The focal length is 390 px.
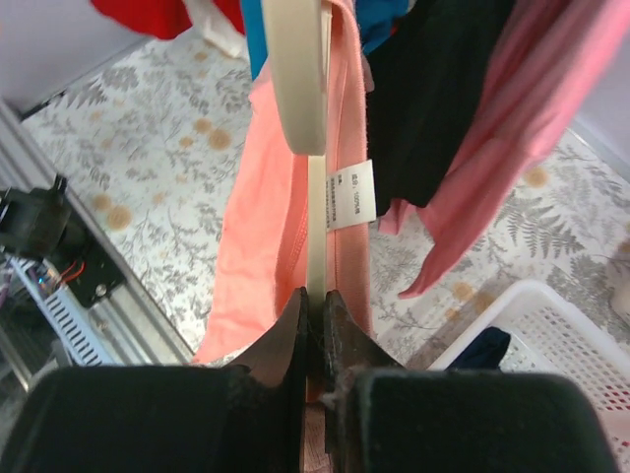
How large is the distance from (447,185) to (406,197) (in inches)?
1.62

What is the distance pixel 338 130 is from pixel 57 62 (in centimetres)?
71.6

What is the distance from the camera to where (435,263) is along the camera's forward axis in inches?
13.66

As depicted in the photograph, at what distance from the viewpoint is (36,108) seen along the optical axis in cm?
66.4

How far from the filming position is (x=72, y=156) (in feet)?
2.056

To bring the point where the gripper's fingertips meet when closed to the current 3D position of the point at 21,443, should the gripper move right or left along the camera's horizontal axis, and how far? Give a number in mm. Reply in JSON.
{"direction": "left", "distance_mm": 23}

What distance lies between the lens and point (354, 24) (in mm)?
155

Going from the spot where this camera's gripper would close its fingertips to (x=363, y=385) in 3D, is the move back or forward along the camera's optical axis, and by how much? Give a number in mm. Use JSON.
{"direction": "back", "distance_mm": 114}

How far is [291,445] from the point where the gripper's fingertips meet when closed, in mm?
90

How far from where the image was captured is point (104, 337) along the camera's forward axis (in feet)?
1.800

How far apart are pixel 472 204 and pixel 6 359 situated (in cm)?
112.3

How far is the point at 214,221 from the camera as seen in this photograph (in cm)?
60.1

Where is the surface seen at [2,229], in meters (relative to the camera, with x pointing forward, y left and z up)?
(0.436, 0.362, 0.014)

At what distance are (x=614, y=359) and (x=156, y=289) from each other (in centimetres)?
61.1

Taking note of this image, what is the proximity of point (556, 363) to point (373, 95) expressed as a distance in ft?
1.570

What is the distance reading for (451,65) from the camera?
0.234 metres

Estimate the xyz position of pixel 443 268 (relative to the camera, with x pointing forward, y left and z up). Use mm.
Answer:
(322, -105, -23)

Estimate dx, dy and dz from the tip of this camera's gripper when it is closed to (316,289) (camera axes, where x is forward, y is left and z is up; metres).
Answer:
(-0.015, 0.000, 0.002)

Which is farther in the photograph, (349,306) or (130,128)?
(130,128)

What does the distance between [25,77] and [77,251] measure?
1.096ft

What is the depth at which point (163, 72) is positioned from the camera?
67.4 centimetres

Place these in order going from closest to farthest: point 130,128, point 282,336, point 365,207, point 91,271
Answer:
point 282,336 < point 365,207 < point 91,271 < point 130,128

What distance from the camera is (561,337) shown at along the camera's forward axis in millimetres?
497

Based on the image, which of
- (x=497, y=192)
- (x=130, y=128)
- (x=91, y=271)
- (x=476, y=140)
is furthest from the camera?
(x=130, y=128)

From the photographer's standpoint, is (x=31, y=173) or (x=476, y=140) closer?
(x=476, y=140)

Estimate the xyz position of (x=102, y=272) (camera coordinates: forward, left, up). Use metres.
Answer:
(0.567, 0.320, -0.047)
